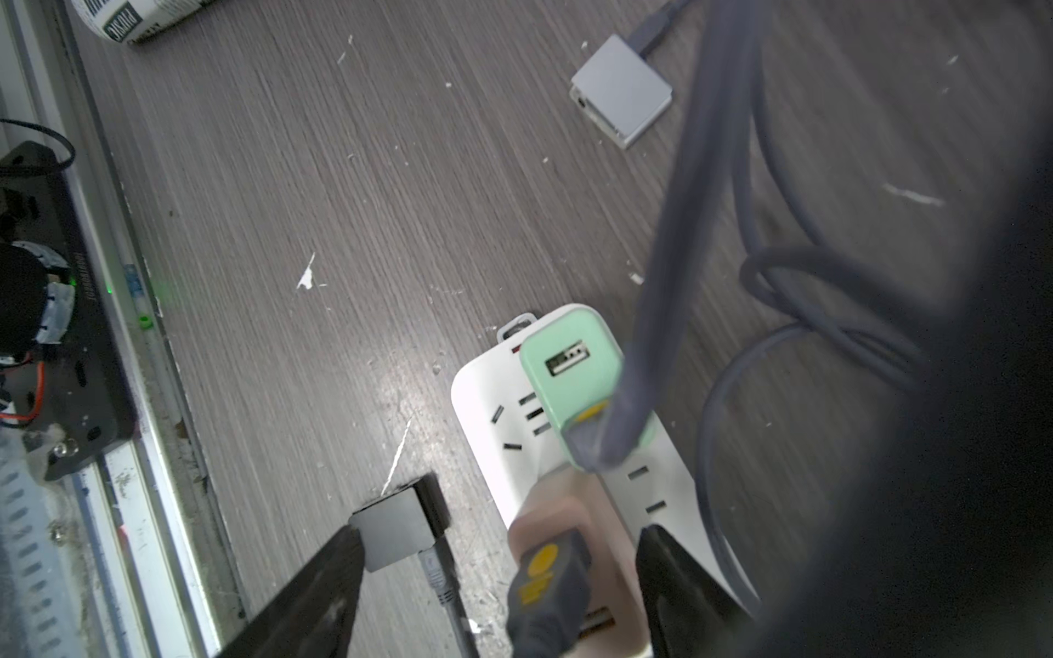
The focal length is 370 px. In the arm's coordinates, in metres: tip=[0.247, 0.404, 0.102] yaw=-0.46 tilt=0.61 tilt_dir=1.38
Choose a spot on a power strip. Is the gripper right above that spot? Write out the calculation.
Power strip: pixel (513, 440)
Spot straight below the gripper: (518, 522)
Offset right in the picture ≈ -0.008 m
Offset up in the picture ≈ 0.017 m
Picture right, in the arm's axes = (cos(yaw), sin(yaw)) = (cos(-0.46), sin(-0.46)) = (0.896, -0.444)
Picture up, in the arm's axes = (-sin(yaw), cos(yaw)) = (0.444, 0.896)
Move = offset right × picture right + offset up × picture up = -0.008 × (0.896, -0.444) + 0.017 × (0.444, 0.896) = (0.000, 0.019) m
Target = tip + move = (0.247, 0.404) + (0.000, 0.019) = (0.247, 0.423) m
Distance to move = √(0.000² + 0.019²) = 0.019 m
Lined up (within 0.02 m)? 0.019 < 0.02, so yes
